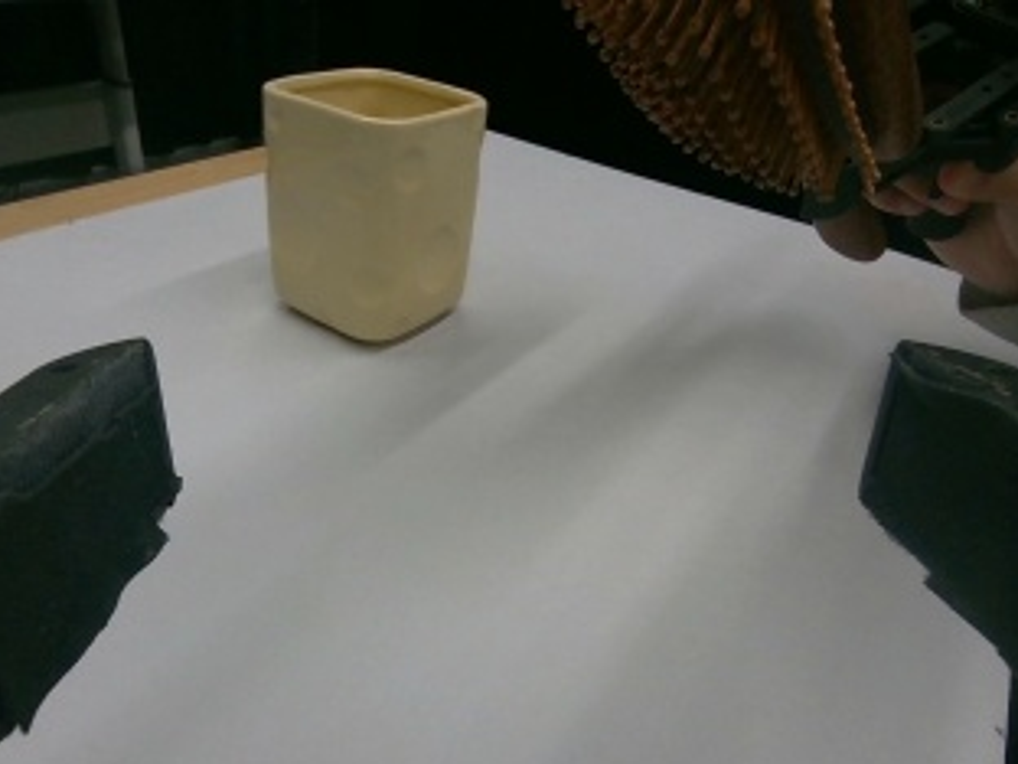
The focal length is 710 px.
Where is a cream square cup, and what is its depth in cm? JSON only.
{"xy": [370, 132], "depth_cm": 28.3}
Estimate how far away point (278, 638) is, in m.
0.212
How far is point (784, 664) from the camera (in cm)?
22.4
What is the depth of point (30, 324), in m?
0.333
